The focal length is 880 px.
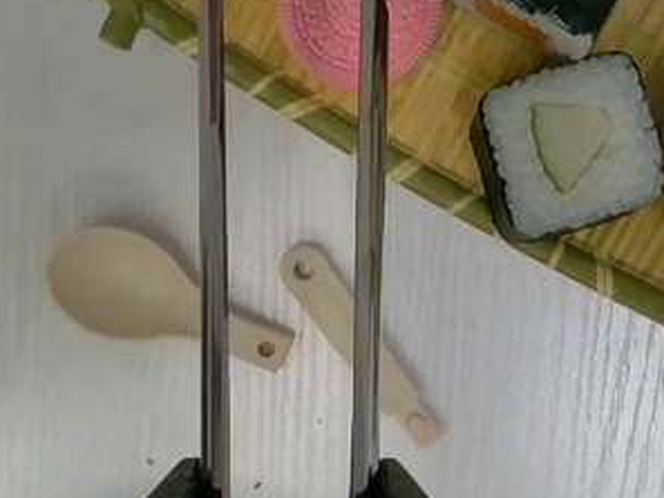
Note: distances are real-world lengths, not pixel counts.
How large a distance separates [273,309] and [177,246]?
35mm

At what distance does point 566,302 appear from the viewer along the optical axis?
0.849 feet

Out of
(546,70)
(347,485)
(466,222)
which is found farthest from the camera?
(347,485)

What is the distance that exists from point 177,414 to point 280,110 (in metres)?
0.100

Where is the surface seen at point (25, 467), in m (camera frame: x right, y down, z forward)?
(-0.102, 0.073, 0.282)

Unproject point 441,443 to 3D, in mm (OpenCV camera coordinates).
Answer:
(34, 60, 266)

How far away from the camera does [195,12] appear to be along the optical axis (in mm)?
246

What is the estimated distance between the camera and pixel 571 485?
26.3 centimetres

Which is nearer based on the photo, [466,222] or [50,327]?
[466,222]

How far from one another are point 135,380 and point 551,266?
0.434 feet

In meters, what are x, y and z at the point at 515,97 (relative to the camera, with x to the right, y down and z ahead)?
(0.046, -0.038, 0.228)

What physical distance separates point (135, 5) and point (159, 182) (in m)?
0.054

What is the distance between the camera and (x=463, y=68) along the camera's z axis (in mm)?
250

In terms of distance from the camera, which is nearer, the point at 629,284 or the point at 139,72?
the point at 629,284

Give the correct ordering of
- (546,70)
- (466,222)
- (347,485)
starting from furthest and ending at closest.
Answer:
(347,485)
(466,222)
(546,70)

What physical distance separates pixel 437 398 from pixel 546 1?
4.64 inches

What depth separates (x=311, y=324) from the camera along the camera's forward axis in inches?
10.54

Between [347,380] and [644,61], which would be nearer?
[644,61]

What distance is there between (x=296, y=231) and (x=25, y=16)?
0.342ft

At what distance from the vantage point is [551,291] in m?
0.259

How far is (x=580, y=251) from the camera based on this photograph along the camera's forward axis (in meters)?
0.246

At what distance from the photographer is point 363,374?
10.29 inches

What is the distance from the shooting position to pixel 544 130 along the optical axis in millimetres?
226
